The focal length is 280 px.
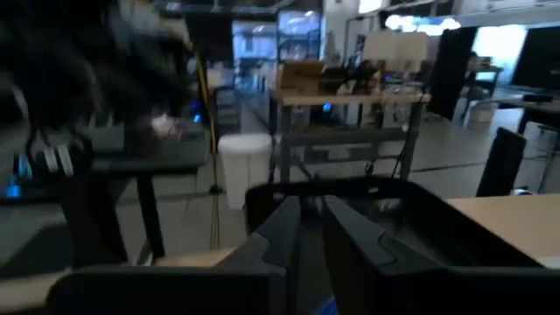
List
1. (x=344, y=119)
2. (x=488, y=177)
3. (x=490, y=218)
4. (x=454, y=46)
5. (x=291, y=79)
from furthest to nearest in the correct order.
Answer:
(x=454, y=46), (x=344, y=119), (x=291, y=79), (x=488, y=177), (x=490, y=218)

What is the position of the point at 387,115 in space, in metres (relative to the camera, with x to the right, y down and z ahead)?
(0.972, -0.393, 2.605)

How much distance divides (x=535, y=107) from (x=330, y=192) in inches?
97.01

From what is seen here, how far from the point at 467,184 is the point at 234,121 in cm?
305.2

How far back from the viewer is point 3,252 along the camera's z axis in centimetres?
192.5

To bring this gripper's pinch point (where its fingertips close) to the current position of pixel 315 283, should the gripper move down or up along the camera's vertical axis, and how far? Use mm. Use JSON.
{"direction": "down", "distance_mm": 94}

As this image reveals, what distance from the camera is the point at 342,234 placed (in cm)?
7.6

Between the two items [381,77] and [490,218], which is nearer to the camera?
[490,218]

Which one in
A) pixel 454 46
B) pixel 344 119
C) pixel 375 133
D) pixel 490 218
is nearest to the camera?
pixel 490 218

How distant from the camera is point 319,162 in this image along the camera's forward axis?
2.517 m

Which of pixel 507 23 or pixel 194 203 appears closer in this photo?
pixel 194 203

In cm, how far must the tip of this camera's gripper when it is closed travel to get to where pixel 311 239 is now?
20.9

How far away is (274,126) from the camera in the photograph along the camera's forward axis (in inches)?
101.94

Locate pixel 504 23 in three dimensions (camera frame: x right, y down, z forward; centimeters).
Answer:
(349.6, -212.8, 438.5)

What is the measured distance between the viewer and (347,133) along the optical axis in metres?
2.384

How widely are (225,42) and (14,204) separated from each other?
4116 mm

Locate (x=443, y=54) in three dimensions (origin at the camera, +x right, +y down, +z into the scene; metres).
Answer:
(2.464, -1.588, 4.277)

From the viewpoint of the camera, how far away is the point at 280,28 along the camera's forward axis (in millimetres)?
4661

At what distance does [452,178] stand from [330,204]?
327.4 centimetres

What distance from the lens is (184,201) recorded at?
254.3cm

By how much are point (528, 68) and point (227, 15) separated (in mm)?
3879

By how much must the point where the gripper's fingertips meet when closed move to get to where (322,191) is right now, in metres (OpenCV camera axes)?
(0.041, 0.024, 0.255)

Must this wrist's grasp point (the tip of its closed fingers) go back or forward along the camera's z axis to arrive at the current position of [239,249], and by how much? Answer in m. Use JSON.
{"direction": "back", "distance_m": 0.044}

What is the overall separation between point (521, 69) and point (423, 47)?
2.481 feet

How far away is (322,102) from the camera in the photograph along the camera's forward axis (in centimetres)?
211.4

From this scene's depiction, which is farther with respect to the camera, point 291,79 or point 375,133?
point 375,133

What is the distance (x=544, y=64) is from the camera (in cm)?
190.5
